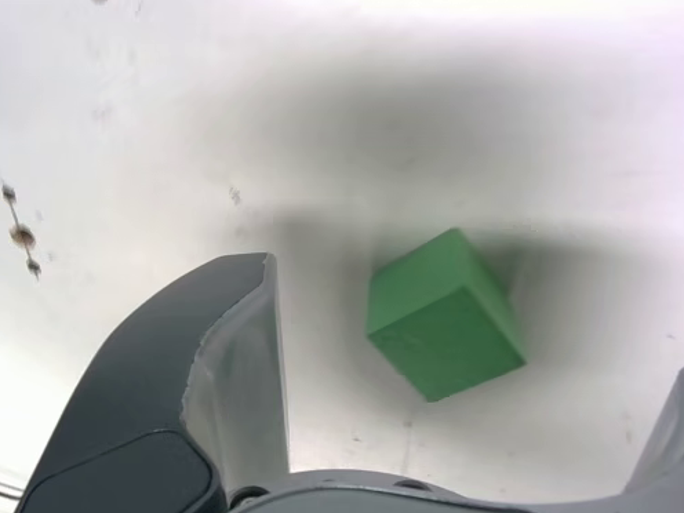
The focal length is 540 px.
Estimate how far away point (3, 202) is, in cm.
23.6
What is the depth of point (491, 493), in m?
0.286
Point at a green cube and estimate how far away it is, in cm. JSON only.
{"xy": [443, 326], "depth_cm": 17.8}
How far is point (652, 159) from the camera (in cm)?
17.3
